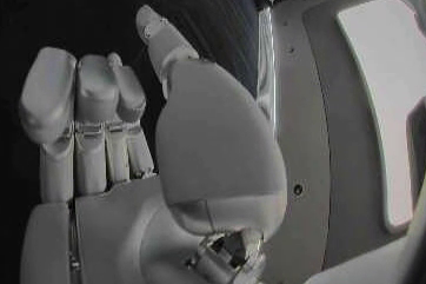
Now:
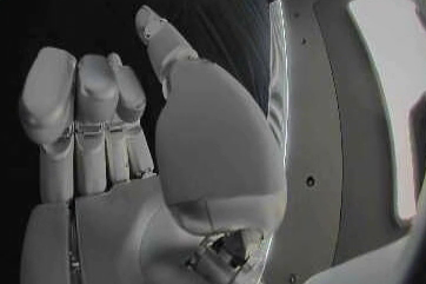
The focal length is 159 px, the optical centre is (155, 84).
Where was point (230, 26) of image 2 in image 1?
[217, 32]
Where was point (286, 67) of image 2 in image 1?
[274, 75]
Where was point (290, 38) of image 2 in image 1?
[278, 46]
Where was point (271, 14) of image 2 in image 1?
[260, 22]
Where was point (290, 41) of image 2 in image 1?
[278, 50]
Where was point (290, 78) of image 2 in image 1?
[277, 86]
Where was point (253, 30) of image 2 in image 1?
[241, 37]
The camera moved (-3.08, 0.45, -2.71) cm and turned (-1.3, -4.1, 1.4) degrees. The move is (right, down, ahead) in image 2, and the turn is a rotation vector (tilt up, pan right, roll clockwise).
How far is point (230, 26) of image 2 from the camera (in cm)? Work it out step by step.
Same point in image 1: (217, 32)
Lens distortion: too large to triangulate
Estimated depth ~ 126.8 cm
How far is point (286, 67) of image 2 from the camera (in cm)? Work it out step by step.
Same point in image 1: (274, 75)
Lens distortion: too large to triangulate
Estimated depth ~ 168.3 cm
